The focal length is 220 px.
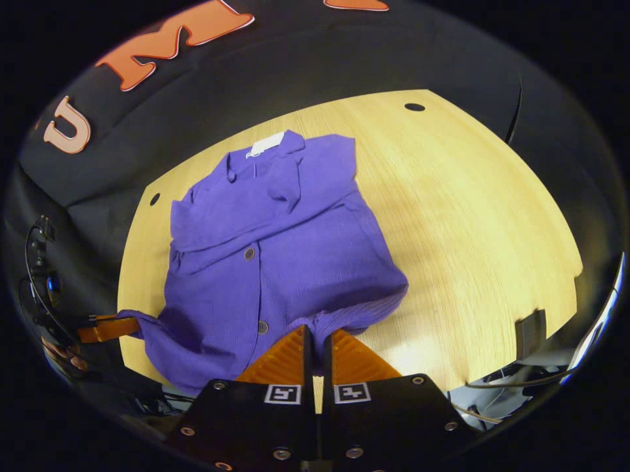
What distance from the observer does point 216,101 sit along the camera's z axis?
400 mm

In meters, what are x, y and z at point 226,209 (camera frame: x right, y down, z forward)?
(-0.164, -0.057, 0.367)

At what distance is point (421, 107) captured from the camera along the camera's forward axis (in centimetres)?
40.3

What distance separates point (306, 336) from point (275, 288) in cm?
15.2

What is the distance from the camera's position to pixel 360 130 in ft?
1.330

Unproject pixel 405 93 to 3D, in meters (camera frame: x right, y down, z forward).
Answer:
(0.279, -0.496, 0.455)

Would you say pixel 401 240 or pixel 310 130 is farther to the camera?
pixel 310 130

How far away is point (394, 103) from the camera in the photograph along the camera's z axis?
435mm

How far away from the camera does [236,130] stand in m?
0.541

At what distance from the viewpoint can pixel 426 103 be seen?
41.1 centimetres

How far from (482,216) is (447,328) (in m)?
0.190

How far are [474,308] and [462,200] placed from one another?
18.3 centimetres

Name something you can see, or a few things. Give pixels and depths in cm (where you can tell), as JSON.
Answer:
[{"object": "dark bracket", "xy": [528, 326]}, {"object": "shirt", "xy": [275, 255], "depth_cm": 29.5}, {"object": "table", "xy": [479, 216], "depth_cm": 24.6}]

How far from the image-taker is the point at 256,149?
45.8 centimetres

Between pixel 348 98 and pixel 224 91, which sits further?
pixel 348 98

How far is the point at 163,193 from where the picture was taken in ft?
1.769

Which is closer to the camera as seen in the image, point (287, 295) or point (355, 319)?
point (355, 319)

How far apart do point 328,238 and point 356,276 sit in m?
0.073
